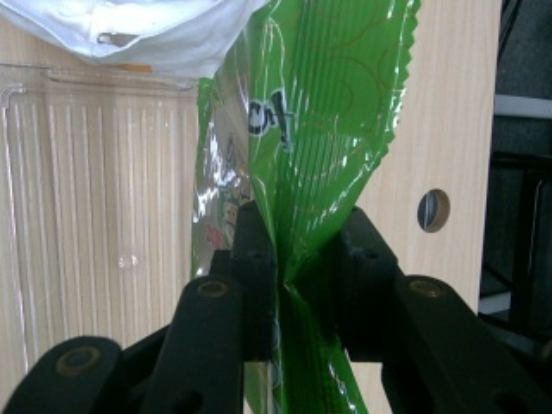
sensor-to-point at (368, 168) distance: 8.2 centimeters.
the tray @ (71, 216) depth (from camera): 26.7 centimeters.
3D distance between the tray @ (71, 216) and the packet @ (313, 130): 24.4 centimeters.
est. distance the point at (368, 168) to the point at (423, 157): 35.0 centimeters.
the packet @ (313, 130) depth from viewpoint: 8.2 centimeters.
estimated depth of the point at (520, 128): 138.0 centimeters.
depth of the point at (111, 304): 28.8 centimeters.
